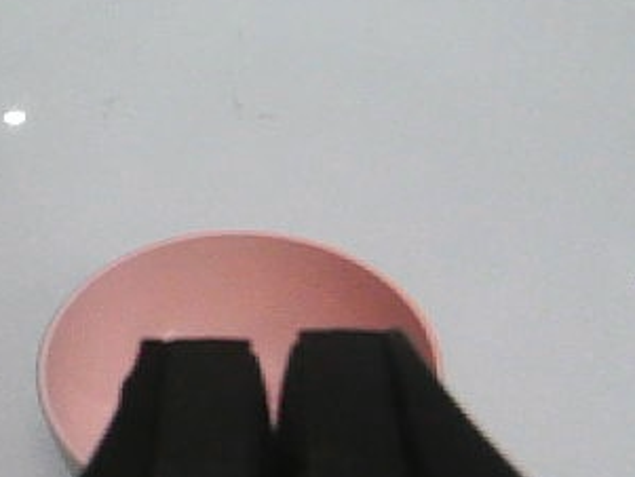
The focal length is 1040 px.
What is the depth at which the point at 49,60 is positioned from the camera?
2.054 ft

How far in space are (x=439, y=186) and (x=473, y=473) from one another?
0.461 meters

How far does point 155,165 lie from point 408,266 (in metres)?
0.147

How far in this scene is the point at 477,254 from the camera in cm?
50.1

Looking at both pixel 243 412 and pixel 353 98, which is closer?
pixel 243 412

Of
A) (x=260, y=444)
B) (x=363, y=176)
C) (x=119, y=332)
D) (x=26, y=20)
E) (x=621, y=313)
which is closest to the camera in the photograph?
(x=260, y=444)

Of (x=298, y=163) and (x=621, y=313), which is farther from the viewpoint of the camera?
(x=298, y=163)

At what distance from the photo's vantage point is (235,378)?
0.103 m

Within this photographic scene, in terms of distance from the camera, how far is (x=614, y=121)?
610mm

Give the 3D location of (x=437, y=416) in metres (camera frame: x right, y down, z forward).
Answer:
(0.011, 0.016, 0.098)

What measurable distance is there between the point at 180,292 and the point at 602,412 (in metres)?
0.172

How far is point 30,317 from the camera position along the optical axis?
44.3 centimetres

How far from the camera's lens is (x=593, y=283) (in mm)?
490

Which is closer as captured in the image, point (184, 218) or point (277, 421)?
point (277, 421)

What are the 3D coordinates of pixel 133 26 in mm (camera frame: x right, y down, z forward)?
(-121, -140, 672)

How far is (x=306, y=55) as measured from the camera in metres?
0.653

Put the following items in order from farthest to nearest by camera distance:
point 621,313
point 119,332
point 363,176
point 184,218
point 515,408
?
point 363,176
point 184,218
point 621,313
point 515,408
point 119,332

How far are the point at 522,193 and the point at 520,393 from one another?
144 mm

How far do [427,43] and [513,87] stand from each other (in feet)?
0.236

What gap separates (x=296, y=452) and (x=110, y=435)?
0.017 metres

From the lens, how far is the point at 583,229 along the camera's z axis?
1.720ft

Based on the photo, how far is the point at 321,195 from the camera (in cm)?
53.1

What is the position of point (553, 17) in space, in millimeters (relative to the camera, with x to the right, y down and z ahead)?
(163, -153, 721)
